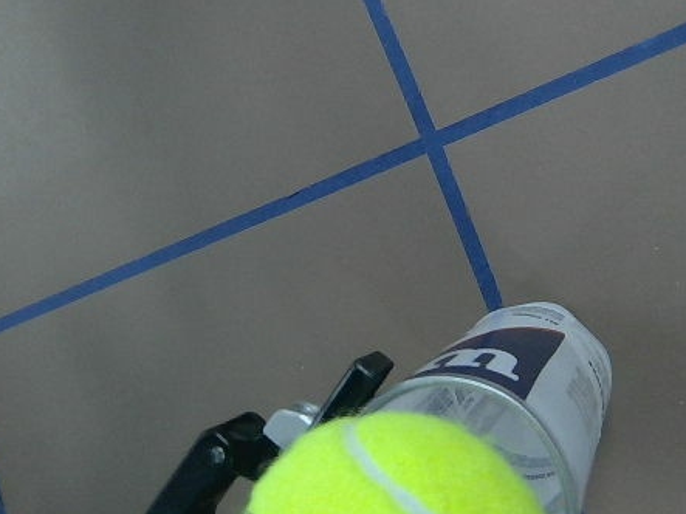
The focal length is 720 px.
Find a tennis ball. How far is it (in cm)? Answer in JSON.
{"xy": [384, 488], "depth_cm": 12.7}
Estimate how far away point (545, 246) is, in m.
0.395
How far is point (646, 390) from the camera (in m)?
0.376
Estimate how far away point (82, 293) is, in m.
0.505
